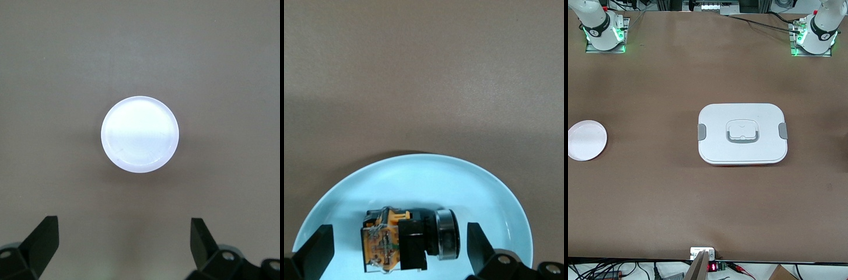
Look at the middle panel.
1. You're trying to reach the blue plate at (420, 178). Move left or right?
A. left
B. right
B
